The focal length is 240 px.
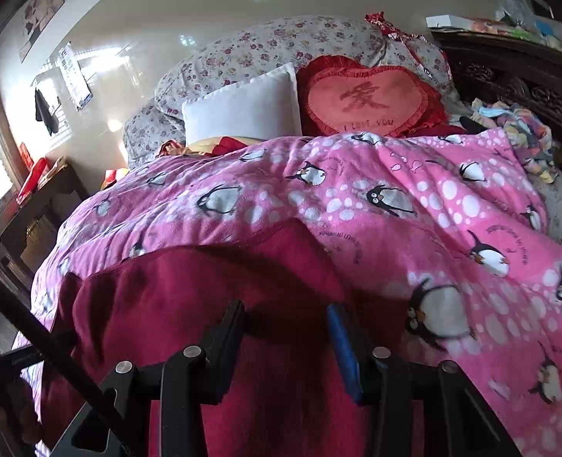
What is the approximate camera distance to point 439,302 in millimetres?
125

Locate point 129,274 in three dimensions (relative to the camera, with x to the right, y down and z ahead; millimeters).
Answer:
(-119, 34, 157)

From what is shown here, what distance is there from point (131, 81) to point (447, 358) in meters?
1.511

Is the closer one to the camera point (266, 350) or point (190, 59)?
point (266, 350)

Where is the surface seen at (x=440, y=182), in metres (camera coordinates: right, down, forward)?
(0.179, -0.055, 0.220)

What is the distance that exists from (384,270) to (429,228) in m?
0.083

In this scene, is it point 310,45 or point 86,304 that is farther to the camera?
point 310,45

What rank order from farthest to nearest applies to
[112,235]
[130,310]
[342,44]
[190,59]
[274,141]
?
[190,59], [342,44], [274,141], [112,235], [130,310]

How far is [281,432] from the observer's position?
0.257ft

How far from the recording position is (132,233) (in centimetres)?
25.2

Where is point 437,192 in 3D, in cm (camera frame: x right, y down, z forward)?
(17.1, -4.2, 21.8)

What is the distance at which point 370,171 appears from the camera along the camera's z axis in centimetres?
25.9

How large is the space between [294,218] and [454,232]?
16.8 centimetres

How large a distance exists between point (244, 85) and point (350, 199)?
0.615 m

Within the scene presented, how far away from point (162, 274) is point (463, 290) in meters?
0.214

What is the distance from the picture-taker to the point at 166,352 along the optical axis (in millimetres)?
111

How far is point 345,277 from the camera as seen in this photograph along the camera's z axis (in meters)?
0.156

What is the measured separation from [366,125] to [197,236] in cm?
50.5

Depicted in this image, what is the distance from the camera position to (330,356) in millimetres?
103

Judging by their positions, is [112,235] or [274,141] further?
[274,141]

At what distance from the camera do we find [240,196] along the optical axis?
0.823 feet

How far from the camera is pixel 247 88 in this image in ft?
2.046

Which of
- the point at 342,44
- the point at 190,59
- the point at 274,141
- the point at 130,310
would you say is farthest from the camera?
the point at 190,59
